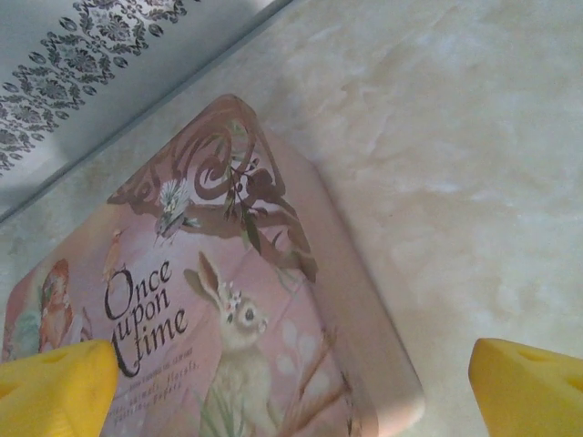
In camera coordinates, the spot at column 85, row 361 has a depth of 8.1 centimetres.
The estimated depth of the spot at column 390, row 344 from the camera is 17.9 centimetres.
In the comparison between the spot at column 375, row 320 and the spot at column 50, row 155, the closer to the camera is the spot at column 375, row 320.
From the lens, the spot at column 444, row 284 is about 18.5 centimetres away.
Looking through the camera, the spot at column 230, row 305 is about 14.6 centimetres away.
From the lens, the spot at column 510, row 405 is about 7.9 centimetres away.
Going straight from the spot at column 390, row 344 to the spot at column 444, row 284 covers 4.2 centimetres.
